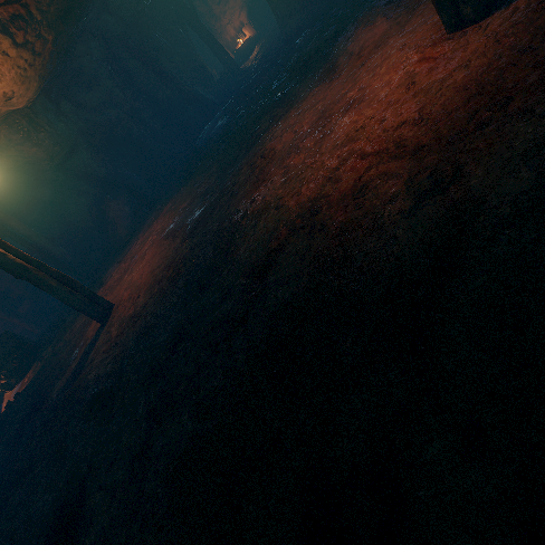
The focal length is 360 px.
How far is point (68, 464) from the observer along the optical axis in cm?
521

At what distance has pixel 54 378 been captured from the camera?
8.93 meters

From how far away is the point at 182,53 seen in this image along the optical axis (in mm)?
16232

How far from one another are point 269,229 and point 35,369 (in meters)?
10.2

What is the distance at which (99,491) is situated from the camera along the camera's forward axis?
4.25 meters

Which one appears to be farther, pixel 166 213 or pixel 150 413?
pixel 166 213

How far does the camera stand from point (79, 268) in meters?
13.3

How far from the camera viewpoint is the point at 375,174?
4.12 metres

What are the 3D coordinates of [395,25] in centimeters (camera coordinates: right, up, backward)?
(221, 444, -650)

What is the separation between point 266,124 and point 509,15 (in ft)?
17.1

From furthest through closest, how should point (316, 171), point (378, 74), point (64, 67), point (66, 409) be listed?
1. point (64, 67)
2. point (66, 409)
3. point (378, 74)
4. point (316, 171)

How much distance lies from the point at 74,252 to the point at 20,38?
8.09m

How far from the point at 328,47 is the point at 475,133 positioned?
721cm

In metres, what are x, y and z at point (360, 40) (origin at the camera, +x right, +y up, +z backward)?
(1.72, 4.57, -7.14)

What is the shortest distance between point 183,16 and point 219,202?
14.4 metres

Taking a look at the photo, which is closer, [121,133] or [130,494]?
[130,494]

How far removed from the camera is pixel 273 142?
23.4ft

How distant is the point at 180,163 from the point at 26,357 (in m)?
8.89

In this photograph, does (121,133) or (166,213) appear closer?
(166,213)

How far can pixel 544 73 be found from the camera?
321 cm

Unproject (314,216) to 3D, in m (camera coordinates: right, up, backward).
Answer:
(0.53, 0.73, -4.61)

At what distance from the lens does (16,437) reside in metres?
8.16

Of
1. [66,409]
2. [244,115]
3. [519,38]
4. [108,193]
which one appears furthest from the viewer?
[108,193]
